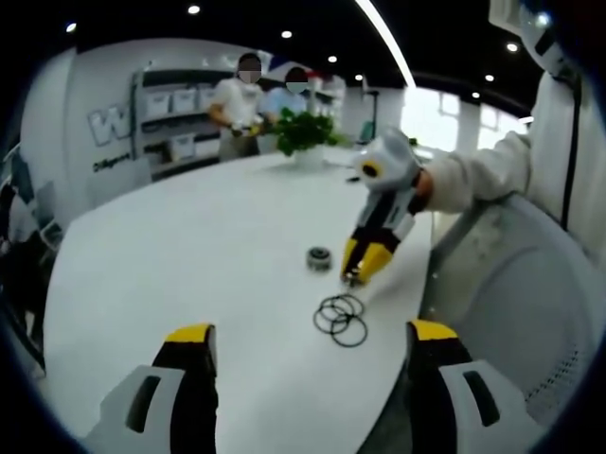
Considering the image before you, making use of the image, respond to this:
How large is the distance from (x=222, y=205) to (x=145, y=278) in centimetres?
31.8

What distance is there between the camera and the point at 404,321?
8.60 inches

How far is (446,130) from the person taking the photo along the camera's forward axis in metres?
3.535

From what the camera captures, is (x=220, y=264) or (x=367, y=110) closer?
(x=220, y=264)

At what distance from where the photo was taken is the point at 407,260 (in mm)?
332

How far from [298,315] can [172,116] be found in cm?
231.0

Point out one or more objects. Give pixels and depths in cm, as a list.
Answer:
- table [227, 284]: 27.0 cm

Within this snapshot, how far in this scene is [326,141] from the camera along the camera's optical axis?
2.881 feet

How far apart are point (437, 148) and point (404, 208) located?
5.112m

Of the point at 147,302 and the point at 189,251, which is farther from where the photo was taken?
the point at 189,251

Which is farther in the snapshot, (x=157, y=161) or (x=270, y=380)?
(x=157, y=161)

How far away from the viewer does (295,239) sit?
0.384 meters

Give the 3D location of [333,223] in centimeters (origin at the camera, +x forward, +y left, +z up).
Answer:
(44.9, -5.8, 1.8)

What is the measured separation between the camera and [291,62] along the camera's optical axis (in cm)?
291.9

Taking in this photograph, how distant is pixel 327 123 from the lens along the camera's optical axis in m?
0.843

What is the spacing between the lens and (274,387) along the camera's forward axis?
14.8 centimetres

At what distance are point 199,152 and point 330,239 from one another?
95.42 inches

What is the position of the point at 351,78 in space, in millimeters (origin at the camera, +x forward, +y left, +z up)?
(4099, -1164, 4073)
